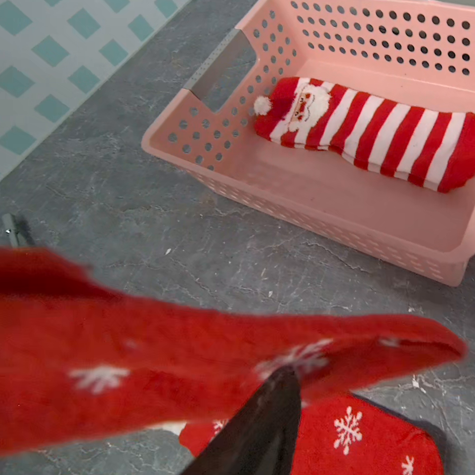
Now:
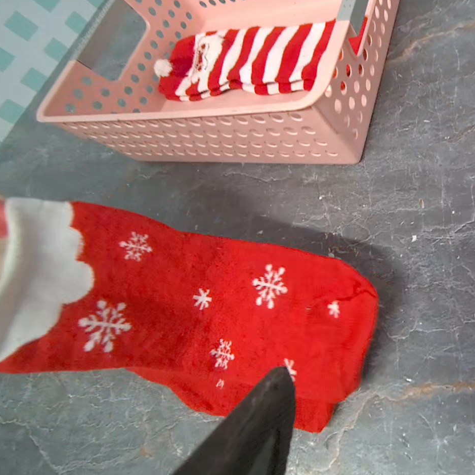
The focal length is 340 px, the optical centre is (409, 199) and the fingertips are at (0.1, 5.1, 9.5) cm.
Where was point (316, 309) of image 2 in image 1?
[390, 465]
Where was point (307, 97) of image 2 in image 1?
[454, 253]
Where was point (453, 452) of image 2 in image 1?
out of view
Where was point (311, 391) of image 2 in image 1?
out of view
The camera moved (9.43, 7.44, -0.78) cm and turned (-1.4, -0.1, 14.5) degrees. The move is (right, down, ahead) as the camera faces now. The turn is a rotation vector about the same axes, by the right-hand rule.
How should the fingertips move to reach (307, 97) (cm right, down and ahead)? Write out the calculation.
Match in image 1: (454, 253)
Lens distortion: small
With the camera's turn undone = (454, 253) rotated by (1.4, 0.1, -14.5) degrees = (465, 232)
Shift in x = 465 - 307 = 158 px
Pixels from centre = 465 - 409 = 56 px
Depth = (focal length · move right - pixels from centre · move ahead) / shift = (340 · 9.43 - 56 · (-0.78)) / 158 = (3206.2 - (-43.68)) / 158 = 3249.88 / 158 = 20.6 cm
Right of the camera ≈ -6.2 cm
Down from the camera ≈ -5.7 cm
Offset = (right, down, depth) - fingertips = (-6.2, -5.7, 20.6) - (0.1, 5.1, 9.5) = (-6.3, -10.8, 11.1) cm
Would closing now pinch that exact spot? no
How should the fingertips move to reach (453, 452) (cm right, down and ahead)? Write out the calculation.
Match in image 1: out of view, so can't triangulate
Depth ≈ 18.6 cm
Right of the camera ≈ 2.4 cm
Down from the camera ≈ 13.0 cm
Offset = (right, down, depth) - fingertips = (2.4, 13.0, 18.6) - (0.1, 5.1, 9.5) = (2.3, 7.9, 9.1) cm
Would closing now pinch that exact spot? no
